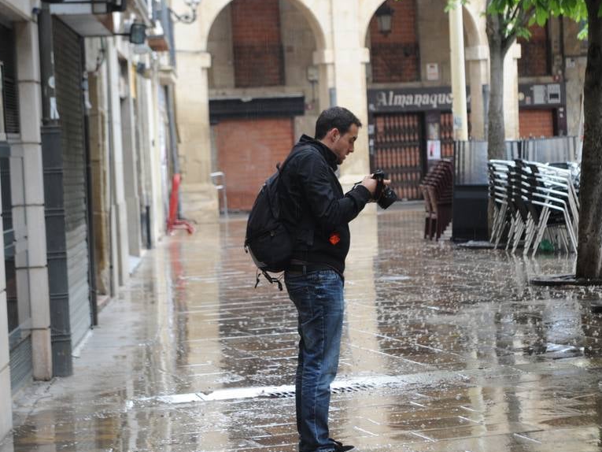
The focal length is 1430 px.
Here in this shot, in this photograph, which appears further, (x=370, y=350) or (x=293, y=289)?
(x=370, y=350)

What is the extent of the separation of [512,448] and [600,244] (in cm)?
792

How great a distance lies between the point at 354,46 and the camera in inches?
1352

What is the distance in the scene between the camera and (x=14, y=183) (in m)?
9.56

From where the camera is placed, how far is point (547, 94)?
40696mm

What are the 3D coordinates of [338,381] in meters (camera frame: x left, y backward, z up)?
(-0.24, -9.00, -0.98)

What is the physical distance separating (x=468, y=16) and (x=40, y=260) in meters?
27.6

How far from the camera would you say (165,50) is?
24.8 m

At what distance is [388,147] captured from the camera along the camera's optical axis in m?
39.7

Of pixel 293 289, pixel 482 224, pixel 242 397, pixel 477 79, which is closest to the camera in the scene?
pixel 293 289

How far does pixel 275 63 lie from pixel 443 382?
3121 cm

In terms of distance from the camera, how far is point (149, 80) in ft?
89.7

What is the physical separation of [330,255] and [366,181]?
0.39 m

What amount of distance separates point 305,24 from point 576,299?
27.2 metres

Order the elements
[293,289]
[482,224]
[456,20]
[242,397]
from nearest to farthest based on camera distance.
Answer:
1. [293,289]
2. [242,397]
3. [482,224]
4. [456,20]

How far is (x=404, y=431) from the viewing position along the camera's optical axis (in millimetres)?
7267

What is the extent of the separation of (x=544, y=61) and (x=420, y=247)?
20.9m

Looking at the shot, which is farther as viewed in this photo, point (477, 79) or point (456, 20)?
point (477, 79)

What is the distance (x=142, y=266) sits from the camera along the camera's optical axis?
2092cm

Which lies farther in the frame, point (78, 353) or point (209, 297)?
point (209, 297)

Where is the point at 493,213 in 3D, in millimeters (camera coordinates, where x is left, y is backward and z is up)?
(-2738, -20316, 185)

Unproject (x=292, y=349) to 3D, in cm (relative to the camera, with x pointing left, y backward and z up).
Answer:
(6, -1062, -91)

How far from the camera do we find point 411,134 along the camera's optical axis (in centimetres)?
3994
